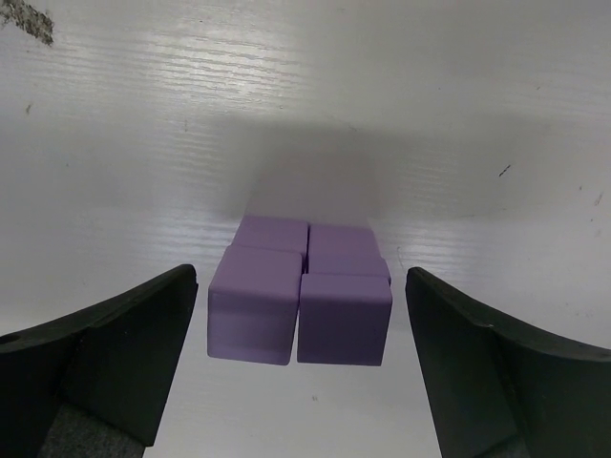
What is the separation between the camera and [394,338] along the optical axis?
0.201m

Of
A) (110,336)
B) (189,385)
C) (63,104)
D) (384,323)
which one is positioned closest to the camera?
(110,336)

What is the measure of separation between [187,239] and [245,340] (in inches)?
2.84

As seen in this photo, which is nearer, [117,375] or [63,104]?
[117,375]

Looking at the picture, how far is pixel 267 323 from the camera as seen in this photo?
0.122 meters

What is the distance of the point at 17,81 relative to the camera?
0.491 feet

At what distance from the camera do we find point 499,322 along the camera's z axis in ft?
0.291

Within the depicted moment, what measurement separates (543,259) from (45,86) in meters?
0.233

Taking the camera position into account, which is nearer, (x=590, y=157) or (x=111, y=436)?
(x=111, y=436)

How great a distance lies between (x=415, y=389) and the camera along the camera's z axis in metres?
0.216

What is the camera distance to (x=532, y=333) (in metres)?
0.082

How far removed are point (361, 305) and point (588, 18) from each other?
135mm

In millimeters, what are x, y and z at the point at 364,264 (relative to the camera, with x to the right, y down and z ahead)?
(19, 14, 138)

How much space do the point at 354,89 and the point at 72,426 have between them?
0.137 m

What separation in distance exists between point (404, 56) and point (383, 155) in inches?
1.53

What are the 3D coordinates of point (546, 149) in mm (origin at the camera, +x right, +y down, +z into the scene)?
(99, -33, 157)

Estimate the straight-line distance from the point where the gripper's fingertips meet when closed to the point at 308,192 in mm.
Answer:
39

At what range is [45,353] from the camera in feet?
0.220

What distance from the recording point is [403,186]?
16.5 centimetres

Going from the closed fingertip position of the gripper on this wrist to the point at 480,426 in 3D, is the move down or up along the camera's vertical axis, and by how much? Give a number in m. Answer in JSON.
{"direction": "down", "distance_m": 0.026}

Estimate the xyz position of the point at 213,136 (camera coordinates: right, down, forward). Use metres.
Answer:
(-0.042, -0.038, 0.158)

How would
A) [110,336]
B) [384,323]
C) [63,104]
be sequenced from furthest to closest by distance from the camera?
1. [63,104]
2. [384,323]
3. [110,336]

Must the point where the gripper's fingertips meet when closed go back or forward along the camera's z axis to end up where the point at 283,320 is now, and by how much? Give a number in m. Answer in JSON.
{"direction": "back", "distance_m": 0.027}

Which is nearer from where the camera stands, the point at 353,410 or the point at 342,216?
the point at 342,216

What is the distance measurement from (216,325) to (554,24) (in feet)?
0.537

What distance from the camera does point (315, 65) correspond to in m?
0.146

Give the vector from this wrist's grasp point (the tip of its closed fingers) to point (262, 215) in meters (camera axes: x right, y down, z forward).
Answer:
(-0.018, -0.024, 0.023)
